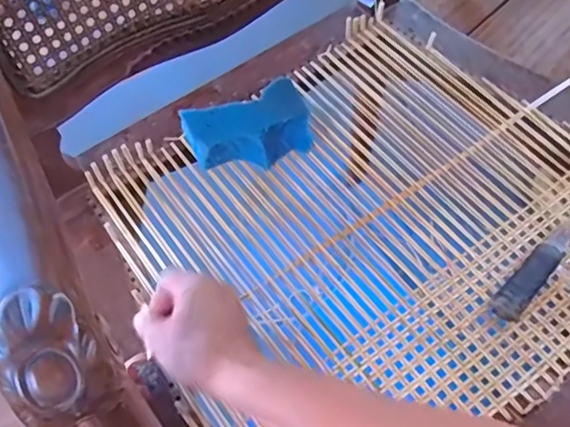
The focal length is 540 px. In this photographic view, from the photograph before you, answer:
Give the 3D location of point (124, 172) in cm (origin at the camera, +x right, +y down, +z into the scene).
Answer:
(-17.8, -4.5, 59.2)

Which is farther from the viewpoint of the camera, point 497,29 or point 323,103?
point 497,29

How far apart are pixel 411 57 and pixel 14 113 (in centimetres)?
47.2

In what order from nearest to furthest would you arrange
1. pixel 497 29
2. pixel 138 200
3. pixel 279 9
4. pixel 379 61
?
pixel 138 200, pixel 379 61, pixel 279 9, pixel 497 29

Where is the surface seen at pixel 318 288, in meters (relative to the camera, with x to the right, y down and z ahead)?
(0.032, 0.073, 0.528)

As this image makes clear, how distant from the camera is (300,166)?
0.593m

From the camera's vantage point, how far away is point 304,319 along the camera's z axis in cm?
51.3

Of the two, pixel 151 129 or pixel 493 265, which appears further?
pixel 151 129

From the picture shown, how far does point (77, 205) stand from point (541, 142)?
1.674 feet

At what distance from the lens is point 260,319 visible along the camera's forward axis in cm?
51.0

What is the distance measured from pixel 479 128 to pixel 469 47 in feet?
0.388

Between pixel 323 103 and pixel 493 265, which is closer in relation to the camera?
pixel 493 265

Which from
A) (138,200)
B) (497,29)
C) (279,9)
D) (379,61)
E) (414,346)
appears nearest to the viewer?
(414,346)

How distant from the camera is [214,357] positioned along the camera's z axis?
1.267 feet

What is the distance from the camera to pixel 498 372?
1.604 feet

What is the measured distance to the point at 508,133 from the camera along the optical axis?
611 millimetres

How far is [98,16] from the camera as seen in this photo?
0.484m

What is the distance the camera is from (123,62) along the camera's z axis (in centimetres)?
52.6

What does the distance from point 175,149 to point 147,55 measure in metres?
0.115

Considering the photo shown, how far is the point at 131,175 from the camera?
0.593 metres

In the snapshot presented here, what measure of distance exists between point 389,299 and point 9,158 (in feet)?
1.157

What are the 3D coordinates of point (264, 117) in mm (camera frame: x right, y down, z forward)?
(-22, -100, 564)

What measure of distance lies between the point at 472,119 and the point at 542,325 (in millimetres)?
236
